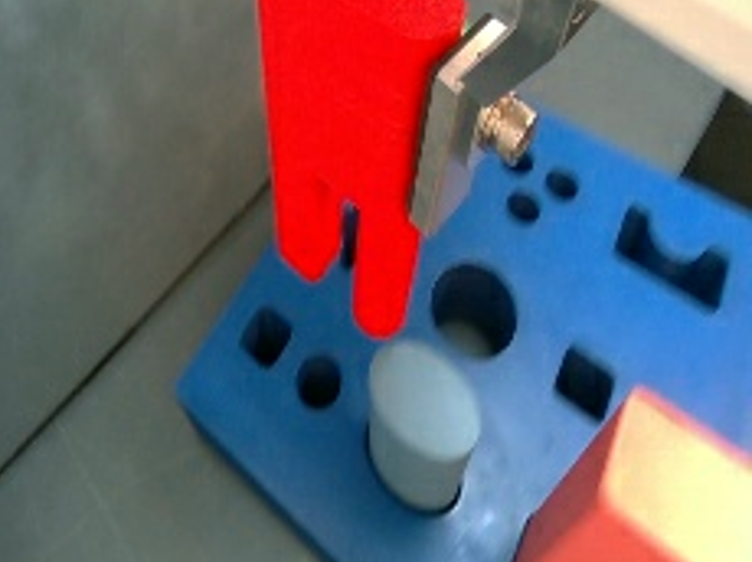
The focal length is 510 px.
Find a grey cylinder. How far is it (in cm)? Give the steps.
Location: (426, 423)
Endpoints: (371, 426), (478, 426)
Apparent size = 478 − 371 = 107 px
True size ≈ 4.0 cm
Depth = focal length × true size ÷ apparent size = 510 × 4.0 ÷ 107 = 19.1 cm
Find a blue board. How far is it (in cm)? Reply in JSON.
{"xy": [586, 272], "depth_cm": 26.2}
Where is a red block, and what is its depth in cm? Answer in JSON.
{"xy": [354, 27], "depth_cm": 11.1}
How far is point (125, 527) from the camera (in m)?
0.27
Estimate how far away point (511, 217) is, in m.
0.30
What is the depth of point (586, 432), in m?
0.23
